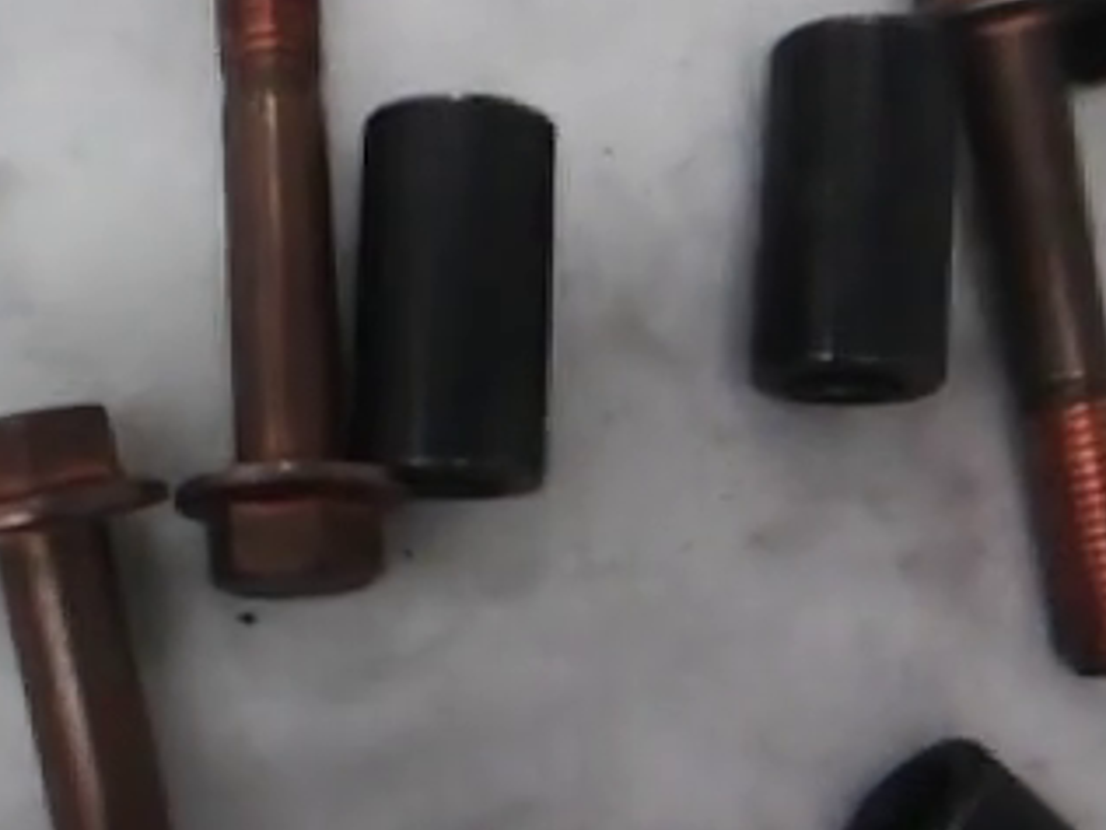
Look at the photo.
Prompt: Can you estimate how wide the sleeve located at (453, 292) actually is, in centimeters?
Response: 1.8 cm

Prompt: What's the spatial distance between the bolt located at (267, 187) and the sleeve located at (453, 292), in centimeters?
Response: 2.0 cm

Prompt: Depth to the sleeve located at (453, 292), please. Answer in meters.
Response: 0.154 m

